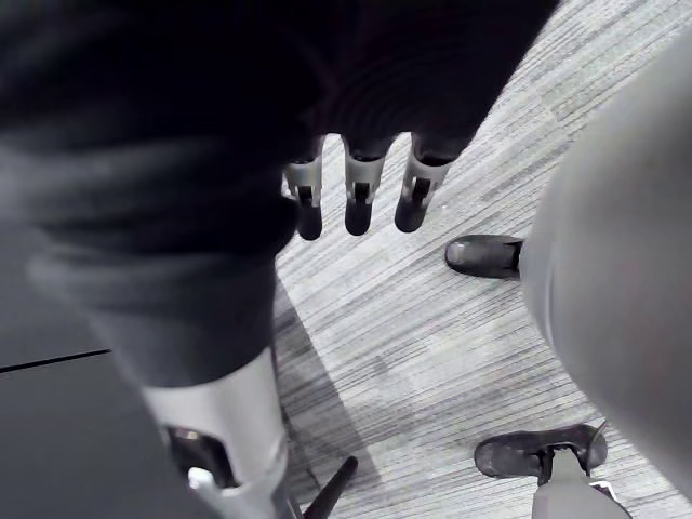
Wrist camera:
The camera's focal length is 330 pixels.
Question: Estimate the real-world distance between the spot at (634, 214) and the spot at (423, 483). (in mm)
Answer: The distance is about 646 mm.

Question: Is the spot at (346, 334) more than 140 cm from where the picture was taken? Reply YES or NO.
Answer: NO

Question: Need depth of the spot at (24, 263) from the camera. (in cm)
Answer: I'd estimate 35.4 cm.

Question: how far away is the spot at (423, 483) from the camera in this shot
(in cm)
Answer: Maybe 62.4 cm.

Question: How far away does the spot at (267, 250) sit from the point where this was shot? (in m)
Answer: 0.063 m from the camera.

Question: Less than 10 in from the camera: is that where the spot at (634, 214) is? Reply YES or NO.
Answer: YES

